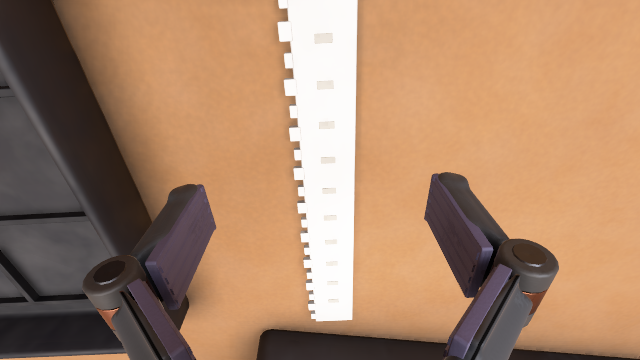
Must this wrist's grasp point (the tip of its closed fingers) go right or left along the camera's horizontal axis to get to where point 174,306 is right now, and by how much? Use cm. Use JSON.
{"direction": "left", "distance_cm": 4.9}

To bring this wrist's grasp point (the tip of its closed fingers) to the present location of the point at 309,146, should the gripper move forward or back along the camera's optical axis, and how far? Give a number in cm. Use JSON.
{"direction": "forward", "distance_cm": 10.9}

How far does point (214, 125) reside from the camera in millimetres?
239

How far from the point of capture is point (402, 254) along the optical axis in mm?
318

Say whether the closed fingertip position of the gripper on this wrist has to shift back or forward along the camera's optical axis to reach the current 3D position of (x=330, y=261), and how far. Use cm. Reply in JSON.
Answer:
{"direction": "forward", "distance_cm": 18.0}

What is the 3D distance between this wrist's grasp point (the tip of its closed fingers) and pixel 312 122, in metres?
0.112

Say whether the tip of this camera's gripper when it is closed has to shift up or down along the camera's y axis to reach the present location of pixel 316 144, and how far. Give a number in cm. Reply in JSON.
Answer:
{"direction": "up", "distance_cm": 3.8}

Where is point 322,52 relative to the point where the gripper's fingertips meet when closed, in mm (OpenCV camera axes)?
(2, -96, 71)

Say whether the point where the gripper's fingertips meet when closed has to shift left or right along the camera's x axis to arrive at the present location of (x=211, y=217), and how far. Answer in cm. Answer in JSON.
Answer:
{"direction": "left", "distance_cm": 4.8}

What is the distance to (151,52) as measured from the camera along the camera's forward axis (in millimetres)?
210

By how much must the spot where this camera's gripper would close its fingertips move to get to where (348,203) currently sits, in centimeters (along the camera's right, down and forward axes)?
(2.7, 1.2, 14.0)

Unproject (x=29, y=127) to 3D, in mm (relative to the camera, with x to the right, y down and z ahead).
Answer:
(-219, -40, 229)

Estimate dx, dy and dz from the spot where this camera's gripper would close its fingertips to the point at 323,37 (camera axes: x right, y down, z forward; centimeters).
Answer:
(0.3, -10.3, 6.5)

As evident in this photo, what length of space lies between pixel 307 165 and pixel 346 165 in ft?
0.107

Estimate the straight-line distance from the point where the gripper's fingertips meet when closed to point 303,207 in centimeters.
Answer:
14.2

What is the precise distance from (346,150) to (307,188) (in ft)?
0.162

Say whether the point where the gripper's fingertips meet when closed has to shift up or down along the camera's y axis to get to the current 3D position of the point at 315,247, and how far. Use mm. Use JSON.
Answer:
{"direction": "down", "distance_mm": 59}

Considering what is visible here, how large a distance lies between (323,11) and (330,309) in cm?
30.9

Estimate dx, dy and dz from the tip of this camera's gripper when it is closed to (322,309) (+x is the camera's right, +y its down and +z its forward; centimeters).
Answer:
(0.4, 14.4, 22.4)

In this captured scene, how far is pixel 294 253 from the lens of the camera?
1.034 feet
